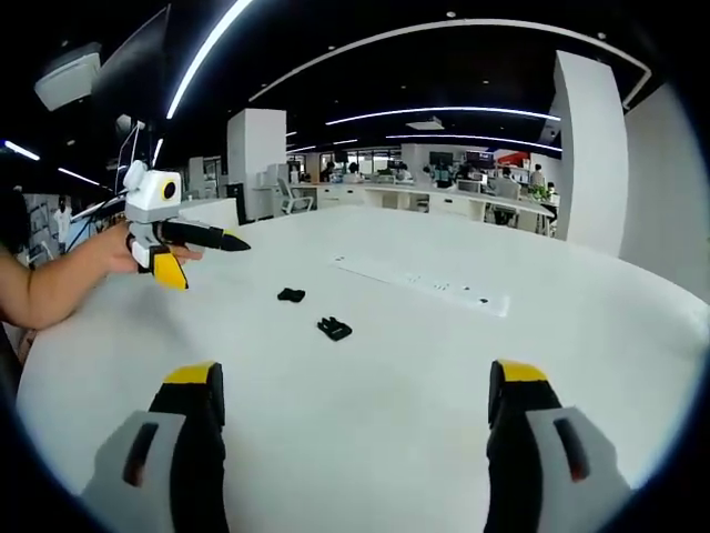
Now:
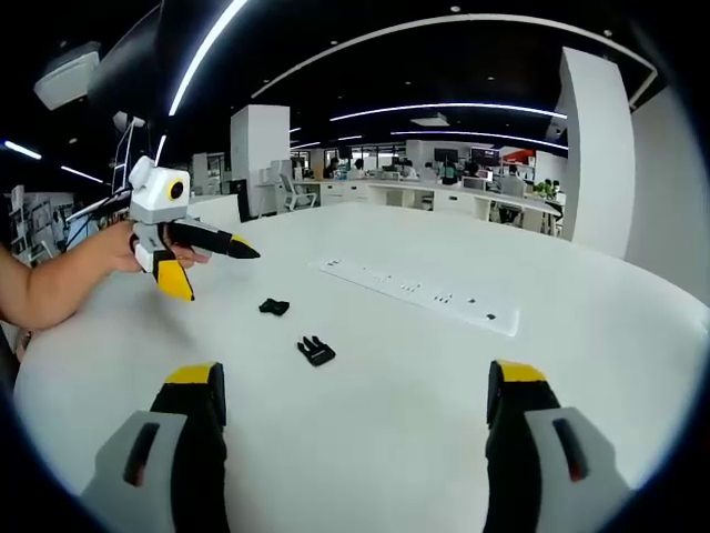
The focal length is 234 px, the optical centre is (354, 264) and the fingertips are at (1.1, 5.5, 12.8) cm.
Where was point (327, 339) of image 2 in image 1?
[343, 320]
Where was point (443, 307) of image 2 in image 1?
[441, 293]
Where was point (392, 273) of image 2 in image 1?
[395, 267]
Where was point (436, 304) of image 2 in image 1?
[435, 292]
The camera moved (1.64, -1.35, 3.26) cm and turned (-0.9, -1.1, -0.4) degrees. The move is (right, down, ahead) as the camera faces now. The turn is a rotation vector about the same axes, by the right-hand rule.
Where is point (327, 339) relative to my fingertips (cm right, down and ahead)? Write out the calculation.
Same point in image 1: (343, 320)
Lens distortion: too large to triangulate
Depth by eye ≈ 19.2 cm
Right of the camera ≈ -2.3 cm
Down from the camera ≈ 6.4 cm
From the fingertips = (right, down, depth) − fingertips = (-2.3, 6.4, 19.2) − (1.1, 5.5, 12.8) = (-3.4, 0.9, 6.4) cm
If I closed now, would that point be between the fingertips? no
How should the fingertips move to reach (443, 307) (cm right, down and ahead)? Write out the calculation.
Same point in image 1: (441, 293)
Lens distortion: small
Without the rotation = (441, 293) rotated by (0.9, 1.1, 0.4) degrees = (446, 290)
Shift in y = 290 − 307 = -17 px
Pixels from centre = 290 − 264 = 26 px
Depth = (focal length × move down − pixels from centre × move ahead) ÷ shift = (234 × (-1.35) − 26 × 3.26) ÷ (-17) = (-315.9 − 84.76) ÷ (-17) = -400.66 ÷ (-17) = 23.6 cm
Right of the camera ≈ 9.6 cm
Down from the camera ≈ 4.5 cm
From the fingertips = (right, down, depth) − fingertips = (9.6, 4.5, 23.6) − (1.1, 5.5, 12.8) = (8.5, -1.0, 10.8) cm
If I closed now, would that point be between the fingertips? no
